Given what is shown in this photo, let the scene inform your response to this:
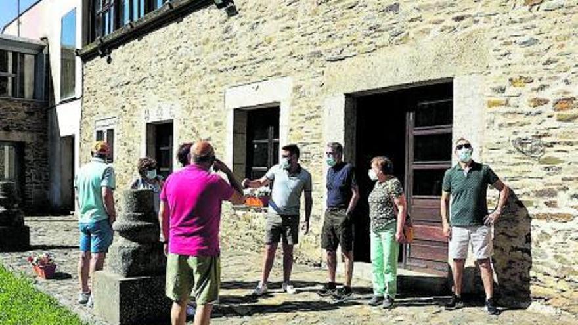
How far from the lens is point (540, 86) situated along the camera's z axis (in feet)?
17.2

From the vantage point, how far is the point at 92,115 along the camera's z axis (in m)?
15.0

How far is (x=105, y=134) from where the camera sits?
1412 centimetres

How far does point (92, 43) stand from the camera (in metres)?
14.8

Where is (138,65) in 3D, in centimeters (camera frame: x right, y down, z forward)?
(-336, -218, 1234)

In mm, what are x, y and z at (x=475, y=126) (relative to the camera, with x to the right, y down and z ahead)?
(1927, -374, 5699)

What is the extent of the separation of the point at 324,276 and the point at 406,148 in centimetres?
190

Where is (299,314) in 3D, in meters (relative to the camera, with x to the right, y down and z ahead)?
(0.10, 1.43, 5.18)

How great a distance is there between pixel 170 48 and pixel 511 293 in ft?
26.5

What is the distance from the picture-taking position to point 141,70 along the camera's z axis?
40.1ft

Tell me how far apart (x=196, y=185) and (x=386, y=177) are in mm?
2228

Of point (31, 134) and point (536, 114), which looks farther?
point (31, 134)

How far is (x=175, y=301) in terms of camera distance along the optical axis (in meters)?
4.12

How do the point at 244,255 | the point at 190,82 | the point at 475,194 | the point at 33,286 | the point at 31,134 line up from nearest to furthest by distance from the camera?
1. the point at 475,194
2. the point at 33,286
3. the point at 244,255
4. the point at 190,82
5. the point at 31,134

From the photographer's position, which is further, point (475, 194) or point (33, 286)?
point (33, 286)

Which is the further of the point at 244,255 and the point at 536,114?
the point at 244,255

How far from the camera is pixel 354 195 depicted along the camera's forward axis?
5754 millimetres

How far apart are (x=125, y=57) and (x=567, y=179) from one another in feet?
34.9

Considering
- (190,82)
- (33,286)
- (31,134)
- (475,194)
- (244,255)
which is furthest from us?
(31,134)

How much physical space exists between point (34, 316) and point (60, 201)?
1371 centimetres

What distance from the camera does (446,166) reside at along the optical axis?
21.0ft

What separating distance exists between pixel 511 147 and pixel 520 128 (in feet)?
0.66

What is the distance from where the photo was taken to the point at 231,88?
9227mm
